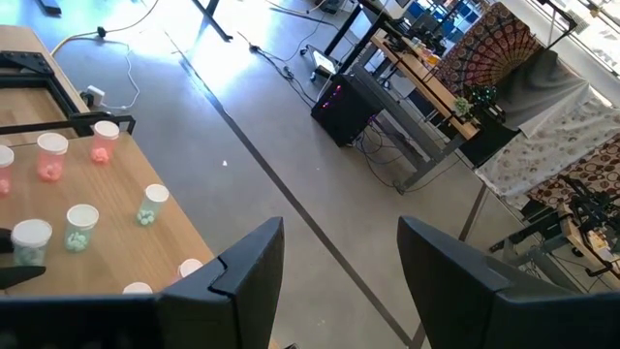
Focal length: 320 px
**Gripper needs to go left or right to reach the white cap at (31, 234)?
A. right
B. left**
B. left

**How far past the fingertips, in the pointing direction, is the white cap at (31, 234)?
A. 3.9 centimetres
B. 6.1 centimetres
C. 15.3 centimetres
D. 9.7 centimetres**
C. 15.3 centimetres

**End effector frame, image vertical: up or down toward the white cap at (31, 234)?
A. up
B. down**
B. down

